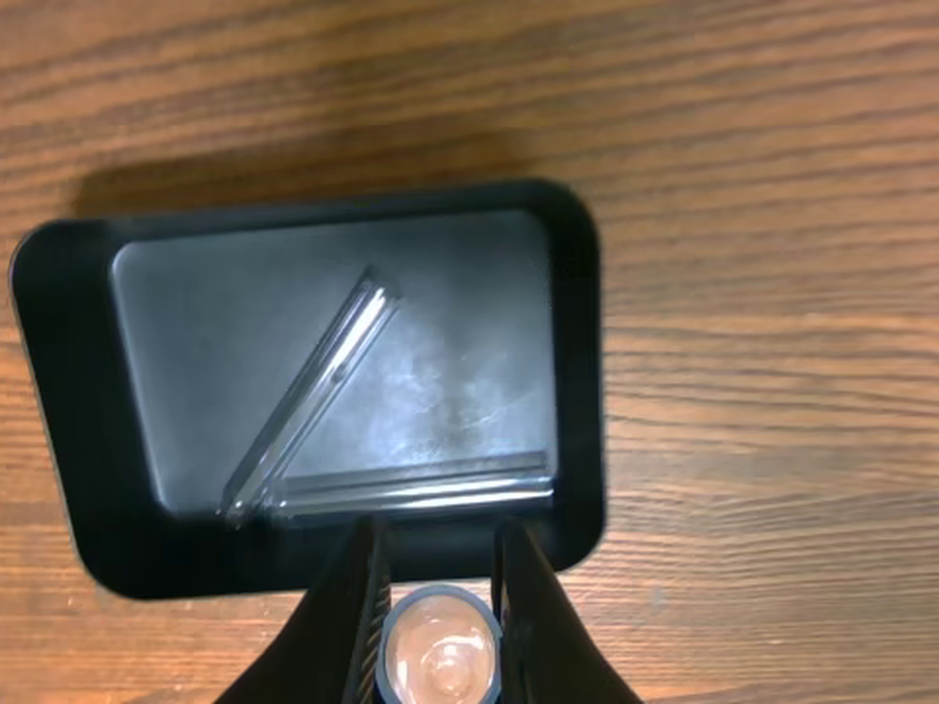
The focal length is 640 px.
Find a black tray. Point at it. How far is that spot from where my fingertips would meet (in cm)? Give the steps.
Where the fingertips would meet: at (443, 555), depth ~ 9.9 cm
Black tray: at (177, 304), depth ~ 24.0 cm
Ahead = object depth - fingertip depth = 24.0 - 9.9 = 14.1 cm
Right of the fingertips ~ -9.9 cm
Down from the fingertips ~ -5.1 cm
Total distance = sqrt(ahead**2 + right**2 + down**2) = sqrt(14.1**2 + (-9.9)**2 + (-5.1)**2) = 18.0 cm
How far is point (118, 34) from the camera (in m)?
0.223
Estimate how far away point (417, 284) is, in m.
0.238
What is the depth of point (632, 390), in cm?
24.9
